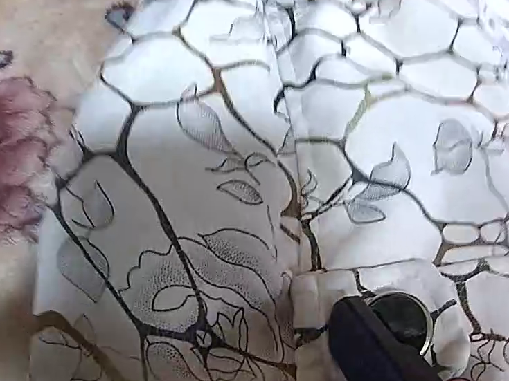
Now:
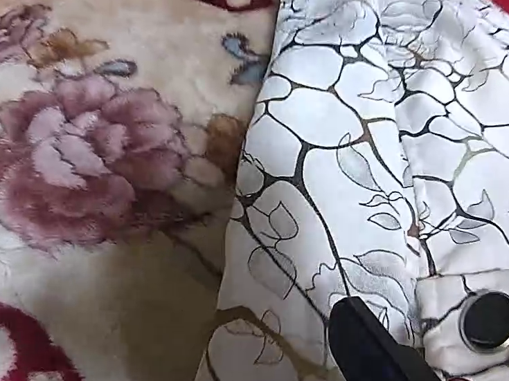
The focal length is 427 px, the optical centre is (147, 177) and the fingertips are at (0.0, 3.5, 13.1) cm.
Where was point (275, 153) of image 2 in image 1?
[97, 122]
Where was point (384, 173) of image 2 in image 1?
[240, 131]
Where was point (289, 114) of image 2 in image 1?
[120, 73]
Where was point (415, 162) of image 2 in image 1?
[298, 122]
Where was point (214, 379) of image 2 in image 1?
out of view
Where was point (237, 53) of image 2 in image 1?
[118, 23]
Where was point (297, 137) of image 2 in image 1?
[125, 99]
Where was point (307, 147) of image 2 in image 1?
[137, 109]
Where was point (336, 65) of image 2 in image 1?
[185, 7]
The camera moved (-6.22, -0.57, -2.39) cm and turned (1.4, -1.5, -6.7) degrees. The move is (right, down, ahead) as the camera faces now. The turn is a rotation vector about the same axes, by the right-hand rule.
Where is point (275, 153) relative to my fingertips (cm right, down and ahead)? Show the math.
In image 1: (97, 122)
Lens distortion: small
Corrected for the turn = (97, 122) rotated by (-1.4, 1.5, 6.7) degrees = (115, 128)
Disparity in x = 115 - 275 = -160 px
Pixels from centre = 115 - 147 = -32 px
Depth = (focal length · move right - pixels from centre · move ahead) / disparity = (427 · (-6.22) - (-32) · (-2.39)) / (-160) = (-2655.94 - 76.48) / (-160) = -2732.42 / (-160) = 17.1 cm
Right of the camera ≈ 5.3 cm
Down from the camera ≈ -1.0 cm
Offset = (right, down, depth) - fingertips = (5.3, -1.0, 17.1) - (0.0, 3.5, 13.1) = (5.3, -4.5, 4.0) cm
Would the fingertips close on that exact spot? no
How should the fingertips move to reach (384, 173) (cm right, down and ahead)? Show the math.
In image 1: (240, 131)
Lens distortion: too large to triangulate
Depth by eye ≈ 15.0 cm
Right of the camera ≈ 9.3 cm
Down from the camera ≈ -0.2 cm
Offset = (right, down, depth) - fingertips = (9.3, -0.2, 15.0) - (0.0, 3.5, 13.1) = (9.3, -3.7, 1.9) cm
Would the fingertips close on that exact spot? no
